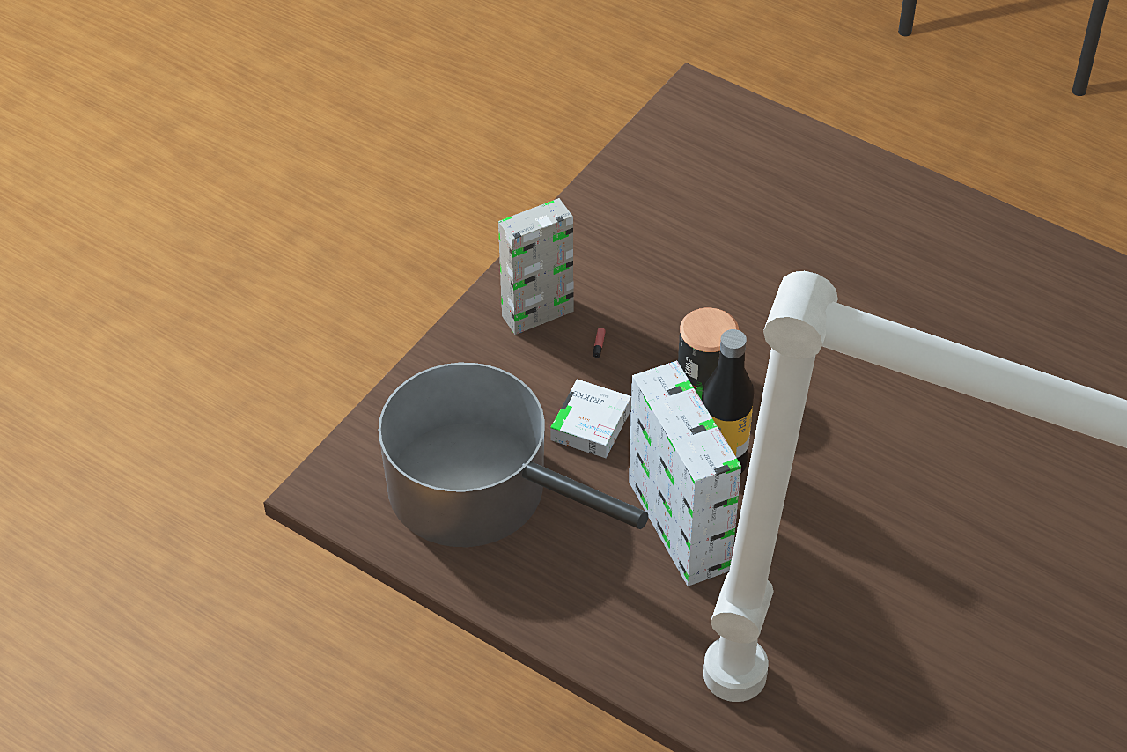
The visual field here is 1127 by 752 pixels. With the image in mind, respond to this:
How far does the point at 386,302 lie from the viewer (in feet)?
12.815

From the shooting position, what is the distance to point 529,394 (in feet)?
8.459

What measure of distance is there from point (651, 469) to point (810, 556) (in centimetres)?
22.4

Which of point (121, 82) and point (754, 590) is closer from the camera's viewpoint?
point (754, 590)

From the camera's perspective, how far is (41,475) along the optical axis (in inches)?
143.66

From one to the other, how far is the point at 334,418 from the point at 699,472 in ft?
4.795

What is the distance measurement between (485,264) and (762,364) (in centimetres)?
129.7

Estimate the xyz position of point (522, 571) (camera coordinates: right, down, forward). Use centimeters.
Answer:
(-4.9, 23.5, 254.0)

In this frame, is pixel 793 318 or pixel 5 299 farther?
pixel 5 299

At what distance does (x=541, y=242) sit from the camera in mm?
2680

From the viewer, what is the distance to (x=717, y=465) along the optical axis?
2.383 m

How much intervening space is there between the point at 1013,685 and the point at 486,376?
73.2 cm

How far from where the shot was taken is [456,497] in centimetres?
248.4

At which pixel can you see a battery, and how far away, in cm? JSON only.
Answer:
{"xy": [599, 342], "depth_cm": 276.3}

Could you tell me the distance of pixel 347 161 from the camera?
4149 mm

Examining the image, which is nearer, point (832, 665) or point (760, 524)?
point (760, 524)

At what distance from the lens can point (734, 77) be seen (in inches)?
169.42

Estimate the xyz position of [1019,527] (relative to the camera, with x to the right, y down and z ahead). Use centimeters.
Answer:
(55.6, 18.5, 257.9)
